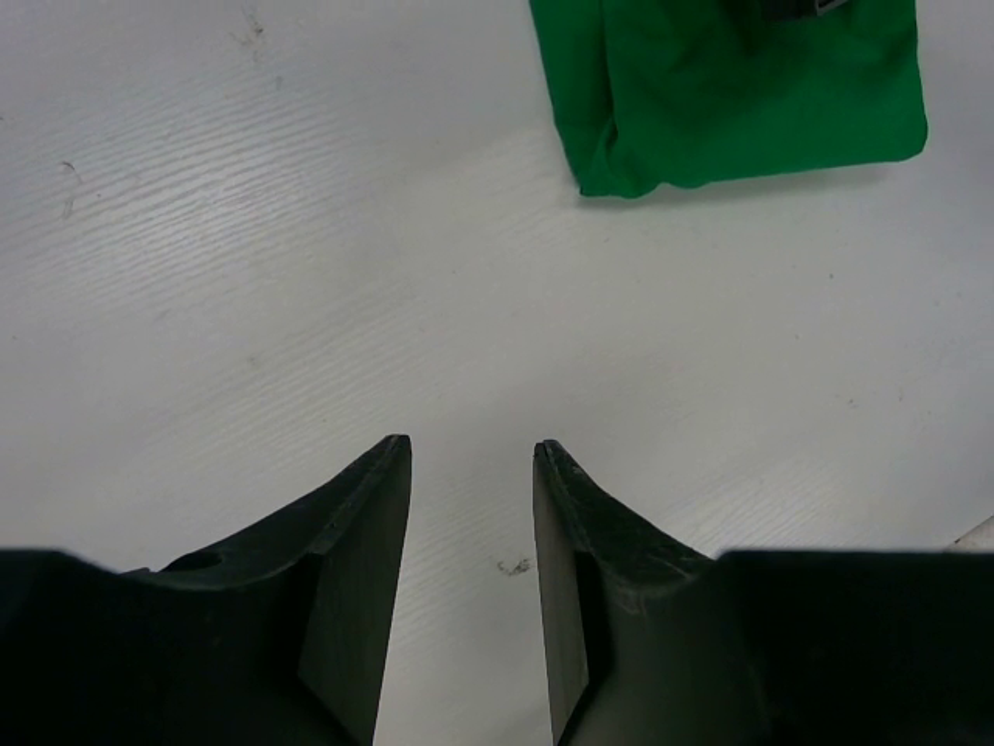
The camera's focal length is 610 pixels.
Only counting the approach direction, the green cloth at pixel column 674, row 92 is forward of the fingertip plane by 19 cm.
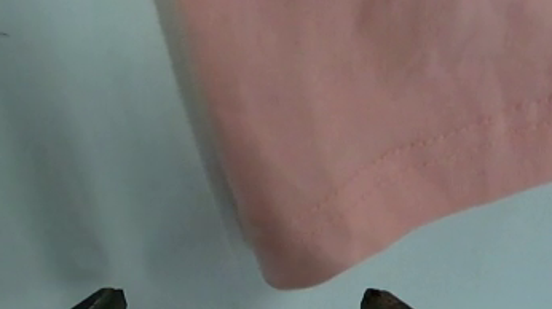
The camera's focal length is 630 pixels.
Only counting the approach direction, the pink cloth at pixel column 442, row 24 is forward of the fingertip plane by 3 cm.
